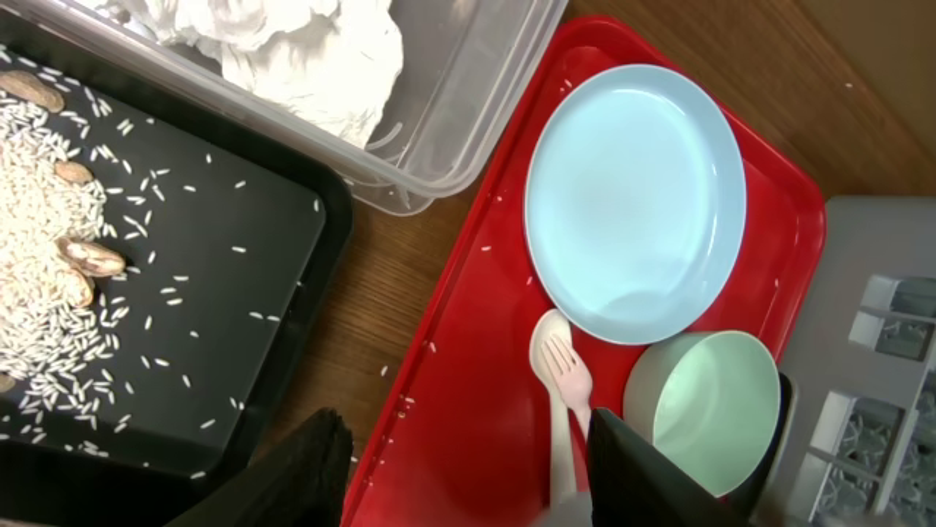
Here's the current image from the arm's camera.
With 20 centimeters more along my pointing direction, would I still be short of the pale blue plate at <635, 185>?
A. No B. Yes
B
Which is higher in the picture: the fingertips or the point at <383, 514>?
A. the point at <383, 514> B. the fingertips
B
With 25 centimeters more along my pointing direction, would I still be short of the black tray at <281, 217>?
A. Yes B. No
B
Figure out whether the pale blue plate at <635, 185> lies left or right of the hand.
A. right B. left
A
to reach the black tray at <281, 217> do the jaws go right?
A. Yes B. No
B
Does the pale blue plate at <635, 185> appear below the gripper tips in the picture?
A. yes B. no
B
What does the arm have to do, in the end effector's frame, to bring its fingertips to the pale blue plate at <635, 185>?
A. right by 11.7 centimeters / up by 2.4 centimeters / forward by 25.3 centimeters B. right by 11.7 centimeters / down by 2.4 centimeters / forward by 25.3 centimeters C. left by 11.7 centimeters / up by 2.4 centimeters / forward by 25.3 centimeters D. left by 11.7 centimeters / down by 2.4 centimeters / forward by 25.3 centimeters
B
